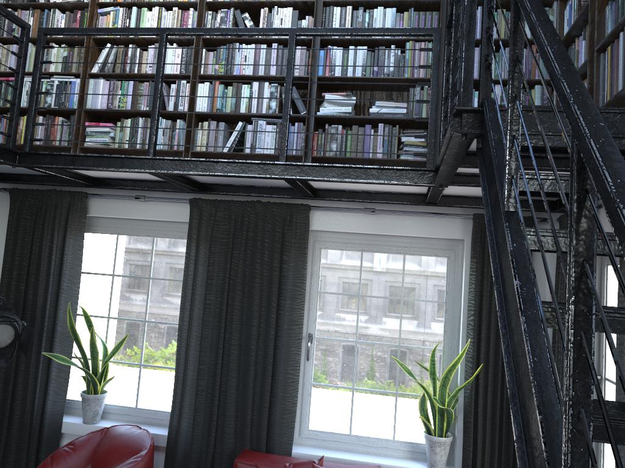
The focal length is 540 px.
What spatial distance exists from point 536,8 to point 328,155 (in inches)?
105

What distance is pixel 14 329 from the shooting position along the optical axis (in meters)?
3.57

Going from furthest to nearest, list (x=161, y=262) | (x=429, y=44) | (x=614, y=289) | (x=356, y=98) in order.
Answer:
(x=161, y=262)
(x=356, y=98)
(x=429, y=44)
(x=614, y=289)

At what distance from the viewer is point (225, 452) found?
3838mm

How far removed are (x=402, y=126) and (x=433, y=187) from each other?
0.91m

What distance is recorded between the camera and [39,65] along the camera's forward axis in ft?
11.5

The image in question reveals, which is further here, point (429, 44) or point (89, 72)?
point (89, 72)

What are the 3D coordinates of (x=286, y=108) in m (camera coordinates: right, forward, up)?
(-0.15, 3.21, 0.62)

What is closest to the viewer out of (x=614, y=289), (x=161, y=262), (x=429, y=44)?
(x=614, y=289)

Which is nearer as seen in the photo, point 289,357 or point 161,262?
point 289,357

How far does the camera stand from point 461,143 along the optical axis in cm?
203

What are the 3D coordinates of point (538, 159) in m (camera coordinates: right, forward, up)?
(1.02, 2.44, 0.24)

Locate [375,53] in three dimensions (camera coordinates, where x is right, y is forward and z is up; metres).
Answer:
(0.45, 3.85, 1.13)

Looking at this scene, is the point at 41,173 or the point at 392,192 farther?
the point at 41,173

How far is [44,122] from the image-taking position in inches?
168

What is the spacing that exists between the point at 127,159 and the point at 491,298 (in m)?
2.56

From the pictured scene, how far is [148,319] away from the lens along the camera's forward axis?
4332 millimetres

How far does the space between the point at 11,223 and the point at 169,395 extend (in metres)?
1.88

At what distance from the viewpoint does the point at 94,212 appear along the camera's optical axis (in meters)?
4.35

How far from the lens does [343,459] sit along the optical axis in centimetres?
379

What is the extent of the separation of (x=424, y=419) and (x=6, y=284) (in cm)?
335

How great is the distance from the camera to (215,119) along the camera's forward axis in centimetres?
414

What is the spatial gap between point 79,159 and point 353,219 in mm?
1907
